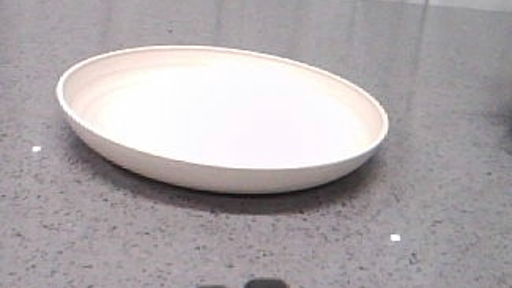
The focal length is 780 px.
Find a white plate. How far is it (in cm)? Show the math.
Location: (205, 117)
Edge pixels: (58, 99), (382, 140)
Size in the image = √((382 - 58)² + (140 - 99)²) = 327 px
Real size ≈ 18.6 cm
Distance = focal length · real size / size in the image = 780 · 18.6 / 327 = 44.4 cm
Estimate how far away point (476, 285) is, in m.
0.360
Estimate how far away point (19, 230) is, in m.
0.360
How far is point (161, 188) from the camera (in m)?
0.412
